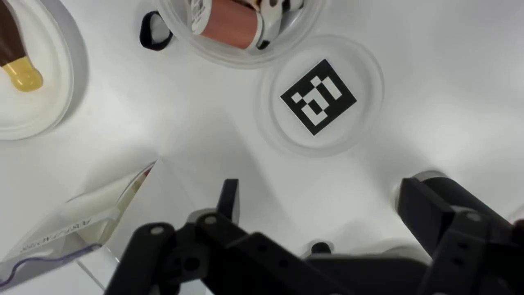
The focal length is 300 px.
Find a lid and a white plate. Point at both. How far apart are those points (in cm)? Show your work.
Lid: at (317, 107), depth ≈ 30.3 cm
White plate: at (33, 110), depth ≈ 28.5 cm
Offset in the image plane ≈ 27.2 cm
Depth offset = 30.3 − 28.5 = 1.8 cm
Straight-line distance = √(offset in the image plane² + depth offset²) = √(27.2² + 1.8²) = 27.3 cm
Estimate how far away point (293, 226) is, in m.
0.361
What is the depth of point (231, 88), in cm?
29.2
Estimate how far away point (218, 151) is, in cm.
31.7
